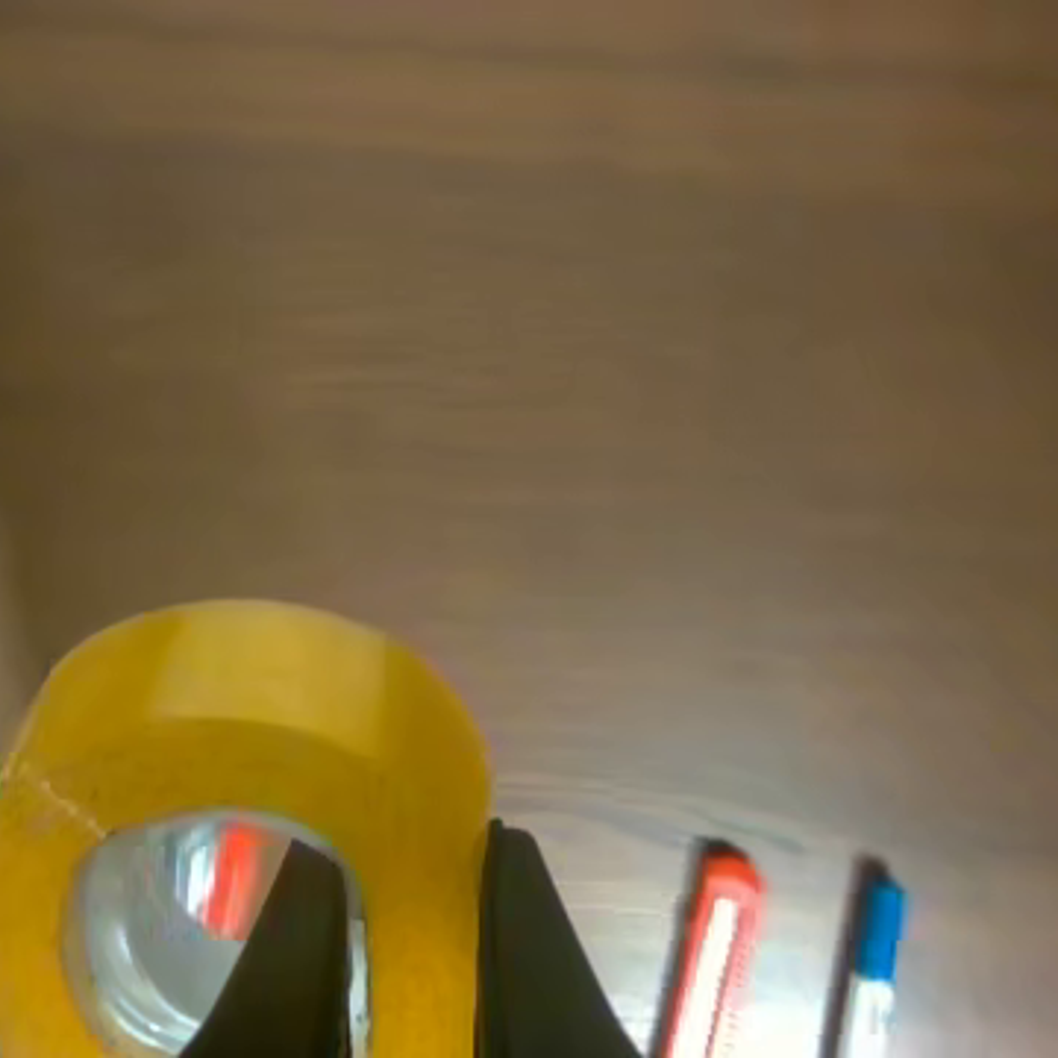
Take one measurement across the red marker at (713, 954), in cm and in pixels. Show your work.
True size ≈ 3.0 cm
Opposite edges: (675, 946), (749, 963)
Size in pixels = √((749 - 675)² + (963 - 946)²) = 76 px
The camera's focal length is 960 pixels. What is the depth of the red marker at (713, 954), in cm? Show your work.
Depth = focal length · true size / size in pixels = 960 · 3.0 / 76 = 37.9 cm
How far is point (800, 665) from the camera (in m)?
0.386
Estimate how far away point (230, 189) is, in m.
0.377
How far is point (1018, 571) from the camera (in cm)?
38.8
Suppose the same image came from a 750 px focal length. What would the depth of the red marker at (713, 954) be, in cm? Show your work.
Depth = focal length · true size / size in pixels = 750 · 3.0 / 76 = 29.6 cm
